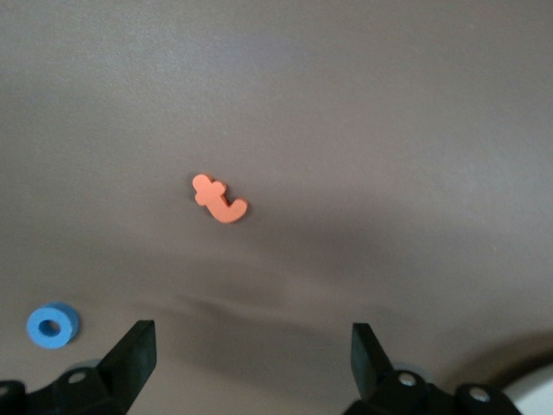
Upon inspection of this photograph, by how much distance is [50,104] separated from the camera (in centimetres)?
16.9

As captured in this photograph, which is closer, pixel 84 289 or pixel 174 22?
pixel 174 22

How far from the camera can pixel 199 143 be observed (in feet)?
0.577

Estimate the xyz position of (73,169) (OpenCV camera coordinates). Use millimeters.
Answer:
(-109, -21, 175)

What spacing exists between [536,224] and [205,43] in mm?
209

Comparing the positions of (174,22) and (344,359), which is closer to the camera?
(174,22)

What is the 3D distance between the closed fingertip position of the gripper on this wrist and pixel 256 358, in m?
0.047

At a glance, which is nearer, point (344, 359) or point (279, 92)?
point (279, 92)

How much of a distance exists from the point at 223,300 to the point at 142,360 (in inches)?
2.48

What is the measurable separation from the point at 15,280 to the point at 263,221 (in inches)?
5.62

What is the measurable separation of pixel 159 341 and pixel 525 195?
227mm

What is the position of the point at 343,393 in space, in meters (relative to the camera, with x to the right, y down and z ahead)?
(0.040, 0.115, 0.206)

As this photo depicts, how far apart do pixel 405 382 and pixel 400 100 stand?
136 millimetres

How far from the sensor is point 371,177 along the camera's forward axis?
0.183 metres

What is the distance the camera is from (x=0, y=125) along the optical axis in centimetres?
17.0

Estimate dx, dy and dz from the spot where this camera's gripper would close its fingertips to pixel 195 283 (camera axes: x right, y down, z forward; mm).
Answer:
(-36, -18, 26)

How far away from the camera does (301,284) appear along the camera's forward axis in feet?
0.631

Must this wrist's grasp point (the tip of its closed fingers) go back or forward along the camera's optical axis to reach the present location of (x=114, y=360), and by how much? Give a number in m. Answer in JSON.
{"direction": "back", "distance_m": 0.047}

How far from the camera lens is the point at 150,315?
19.2cm

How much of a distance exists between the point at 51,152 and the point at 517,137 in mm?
251

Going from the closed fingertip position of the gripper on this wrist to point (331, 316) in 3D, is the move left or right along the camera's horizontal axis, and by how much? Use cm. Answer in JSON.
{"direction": "right", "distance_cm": 4.2}

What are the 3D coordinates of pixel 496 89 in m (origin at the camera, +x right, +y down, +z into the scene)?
(0.116, -0.064, 0.177)

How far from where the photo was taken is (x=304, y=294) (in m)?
0.194

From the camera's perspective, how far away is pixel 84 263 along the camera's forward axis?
7.28 inches

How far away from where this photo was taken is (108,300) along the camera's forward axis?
189 millimetres
